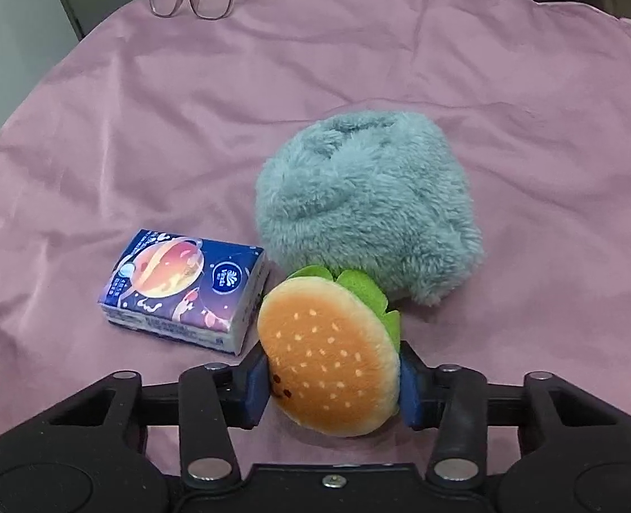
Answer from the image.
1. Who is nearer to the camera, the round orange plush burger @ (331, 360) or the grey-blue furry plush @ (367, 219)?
the round orange plush burger
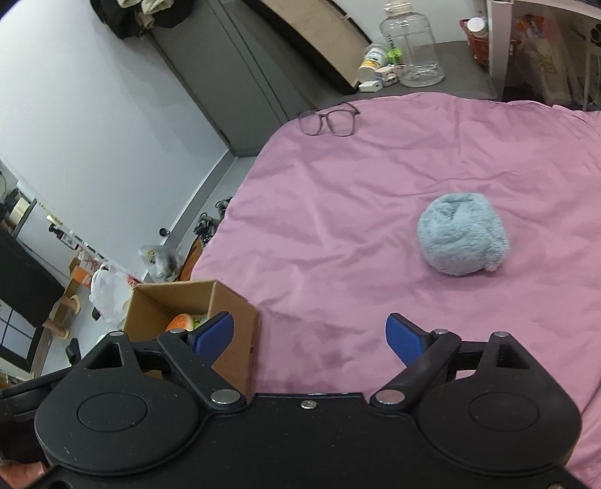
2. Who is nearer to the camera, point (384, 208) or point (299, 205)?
point (384, 208)
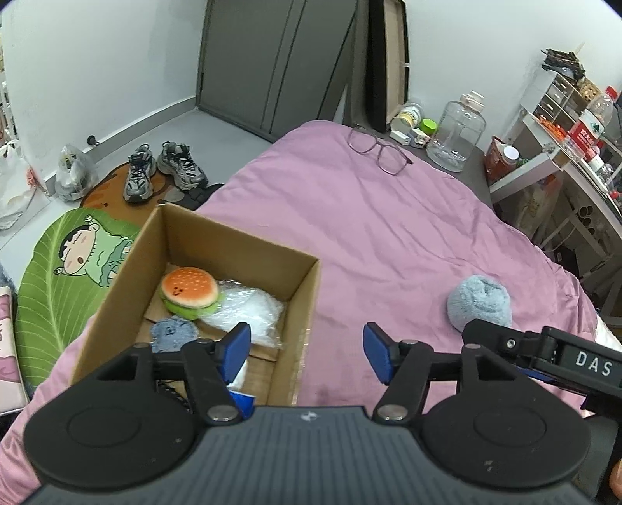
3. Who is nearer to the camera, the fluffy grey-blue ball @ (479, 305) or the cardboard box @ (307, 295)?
the cardboard box
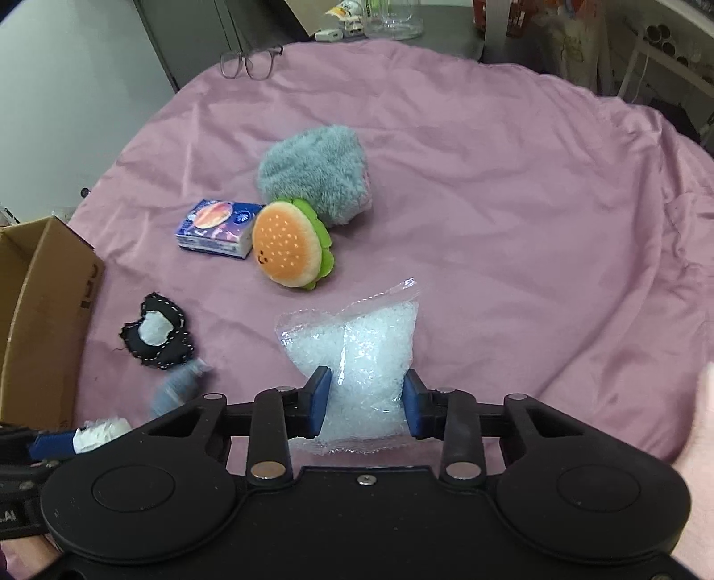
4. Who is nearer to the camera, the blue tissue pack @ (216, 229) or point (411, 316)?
point (411, 316)
